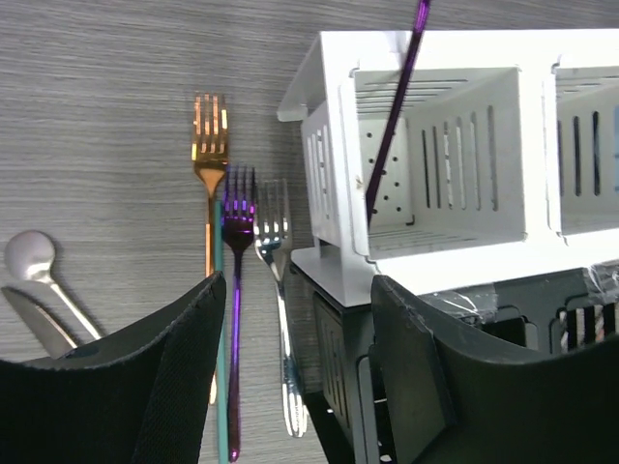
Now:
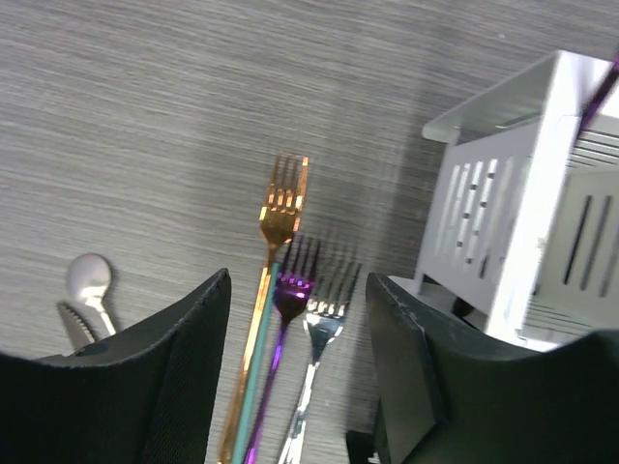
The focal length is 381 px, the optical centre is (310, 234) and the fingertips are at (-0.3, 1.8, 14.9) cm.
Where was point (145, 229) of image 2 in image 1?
[79, 195]
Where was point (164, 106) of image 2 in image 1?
[71, 71]
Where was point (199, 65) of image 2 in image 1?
[98, 25]
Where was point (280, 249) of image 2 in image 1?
[217, 188]
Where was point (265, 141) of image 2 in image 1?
[181, 90]
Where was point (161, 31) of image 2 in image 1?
out of view
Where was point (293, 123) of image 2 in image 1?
[203, 68]
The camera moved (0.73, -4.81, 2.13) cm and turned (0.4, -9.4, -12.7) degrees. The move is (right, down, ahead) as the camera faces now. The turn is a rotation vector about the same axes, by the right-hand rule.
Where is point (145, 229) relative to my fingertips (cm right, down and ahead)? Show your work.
In image 1: (79, 195)
Lens distortion: small
Without the rotation = (79, 195) rotated by (-0.4, 9.4, 12.7) degrees = (170, 161)
Parallax in y = 161 - 229 = -68 px
Pixels from centre = 161 - 234 = -73 px
Depth = (focal length · move down - pixels from centre · move ahead) / parallax = (381 · (-4.81) - (-73) · 2.13) / (-68) = (-1832.61 - (-155.49)) / (-68) = -1677.12 / (-68) = 24.7 cm
Right of the camera = (x - centre x) · depth / focal length = (145 - 310) · 24.7 / 381 = -10.7 cm
Down from the camera = (y - centre y) · depth / focal length = (229 - 234) · 24.7 / 381 = -0.3 cm
Offset = (right, down, depth) - fingertips = (-10.7, -0.3, 24.7) - (-0.3, 1.8, 14.9) = (-10.4, -2.1, 9.8) cm
Between the fingers? no
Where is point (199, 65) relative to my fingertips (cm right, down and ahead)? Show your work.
In image 1: (98, 25)
Lens distortion: small
Without the rotation = (98, 25) rotated by (-0.4, 9.4, 12.7) degrees = (220, 9)
Parallax in y = 9 - 65 = -56 px
Pixels from centre = 9 - 234 = -225 px
Depth = (focal length · move down - pixels from centre · move ahead) / parallax = (381 · (-4.81) - (-225) · 2.13) / (-56) = (-1832.61 - (-479.25)) / (-56) = -1353.36 / (-56) = 24.2 cm
Right of the camera = (x - centre x) · depth / focal length = (199 - 310) · 24.2 / 381 = -7.1 cm
Down from the camera = (y - centre y) · depth / focal length = (65 - 234) · 24.2 / 381 = -10.7 cm
Offset = (right, down, depth) - fingertips = (-7.1, -10.7, 24.2) - (-0.3, 1.8, 14.9) = (-6.8, -12.5, 9.3) cm
Between the fingers? no
